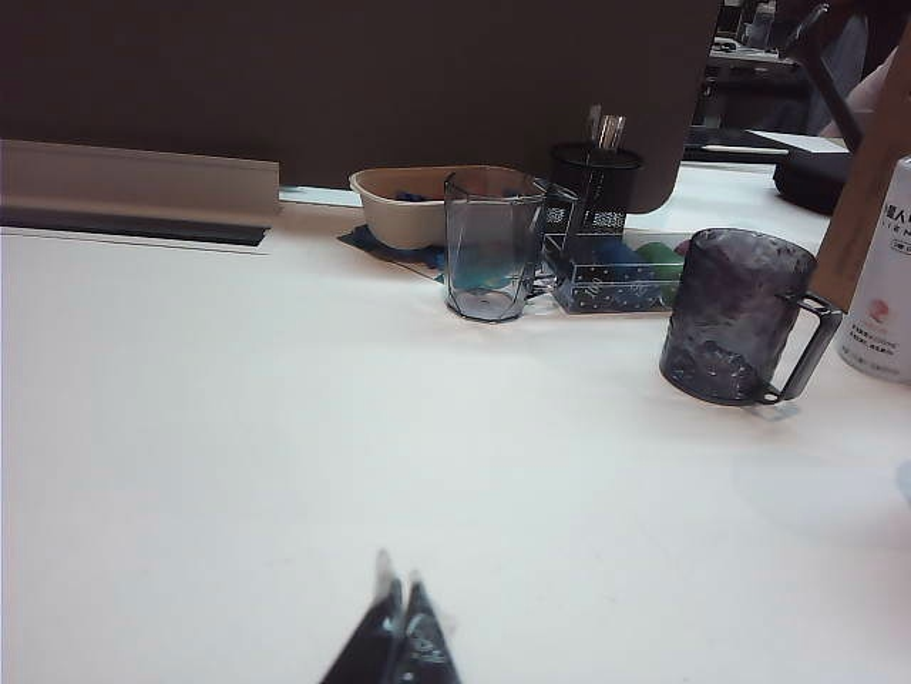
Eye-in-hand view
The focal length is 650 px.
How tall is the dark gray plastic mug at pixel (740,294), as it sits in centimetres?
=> About 9.7 centimetres
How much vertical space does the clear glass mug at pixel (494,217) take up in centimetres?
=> About 9.4 centimetres
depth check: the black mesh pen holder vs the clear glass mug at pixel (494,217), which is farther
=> The black mesh pen holder
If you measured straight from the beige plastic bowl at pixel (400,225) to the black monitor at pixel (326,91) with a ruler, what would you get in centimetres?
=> About 18.5 centimetres
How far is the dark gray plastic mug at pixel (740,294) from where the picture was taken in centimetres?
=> About 39.4 centimetres
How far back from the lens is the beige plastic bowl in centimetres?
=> About 56.3 centimetres
